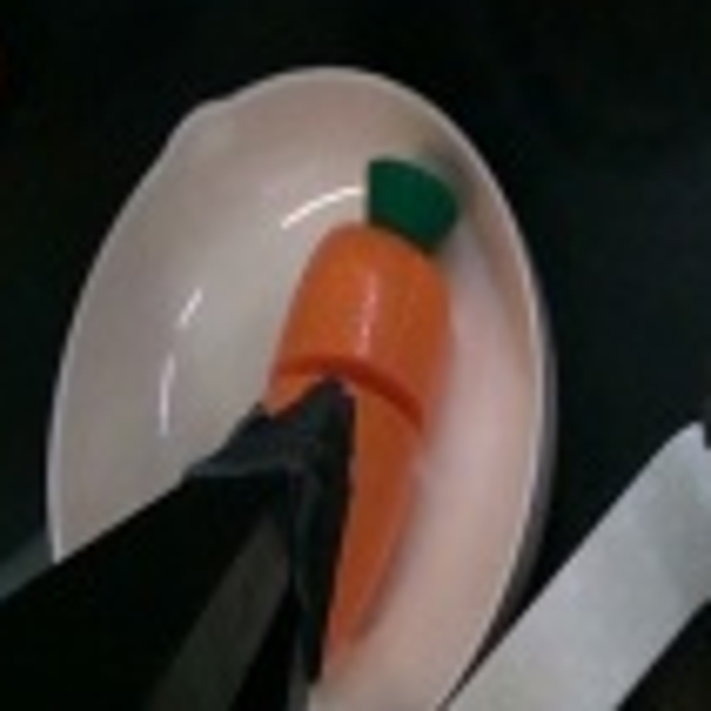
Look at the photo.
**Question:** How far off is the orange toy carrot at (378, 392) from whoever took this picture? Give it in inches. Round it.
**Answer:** Somewhere near 9 in.

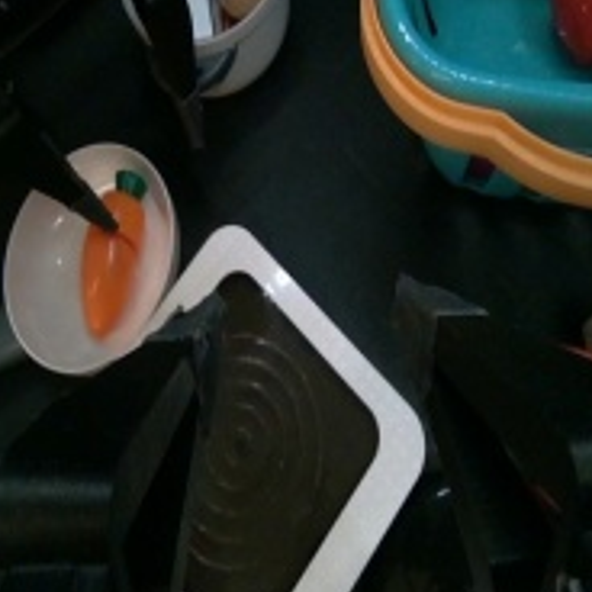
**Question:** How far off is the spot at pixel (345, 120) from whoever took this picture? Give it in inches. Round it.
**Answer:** Somewhere near 13 in.

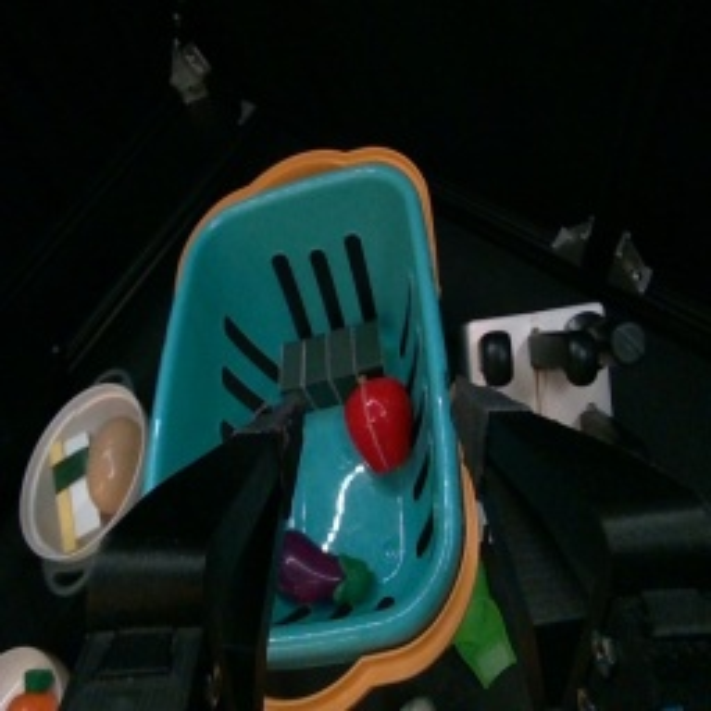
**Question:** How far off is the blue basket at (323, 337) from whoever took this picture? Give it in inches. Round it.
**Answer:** Somewhere near 15 in.

